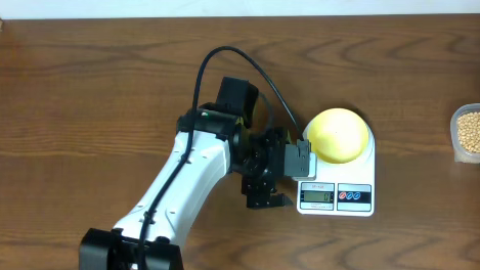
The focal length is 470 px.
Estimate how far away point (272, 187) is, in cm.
74.0
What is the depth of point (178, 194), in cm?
50.4
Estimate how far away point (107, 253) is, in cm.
44.0
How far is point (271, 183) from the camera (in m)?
0.744
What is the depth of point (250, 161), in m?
0.709
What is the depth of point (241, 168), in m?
0.711
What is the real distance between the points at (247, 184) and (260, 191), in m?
0.032
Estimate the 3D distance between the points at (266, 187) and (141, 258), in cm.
29.9
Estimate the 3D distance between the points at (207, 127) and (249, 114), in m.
0.116
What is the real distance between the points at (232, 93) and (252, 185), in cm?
16.3
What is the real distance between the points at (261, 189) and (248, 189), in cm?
2.8
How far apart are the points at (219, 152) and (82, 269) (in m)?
0.203
